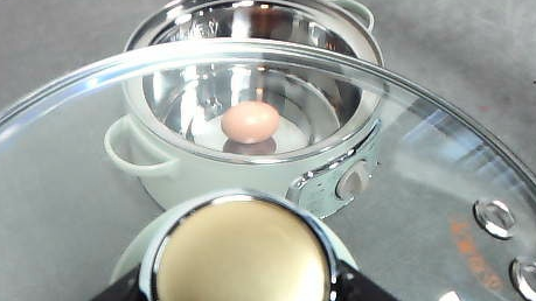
- Quick check: the egg at pixel (249, 121) wider than 40 mm? (Y/N)
- Y
- Work out how far the egg at pixel (249, 121) is from the camera's viewpoint. Tell me briefly.
- The egg at pixel (249, 121) appears at a camera distance of 508 mm.
